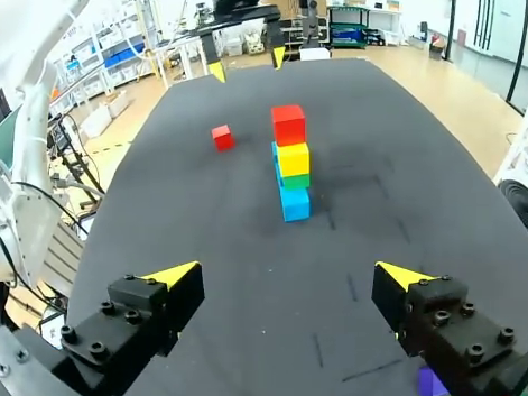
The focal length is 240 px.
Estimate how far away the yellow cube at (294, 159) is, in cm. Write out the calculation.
Physical span ≈ 3.2 cm
Edges: (292, 145), (297, 175)
Span in pixels = √((297 - 292)² + (175 - 145)²) = 30 px
Distance = focal length × physical span / span in pixels = 240 × 3.2 / 30 = 25.6 cm
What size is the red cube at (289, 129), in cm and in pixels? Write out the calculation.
Physical span ≈ 4.0 cm
Edges: (286, 105), (291, 144)
Span in pixels = √((291 - 286)² + (144 - 105)²) = 39 px
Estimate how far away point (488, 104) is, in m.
2.118
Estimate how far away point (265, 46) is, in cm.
341.1
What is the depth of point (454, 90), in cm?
233.0
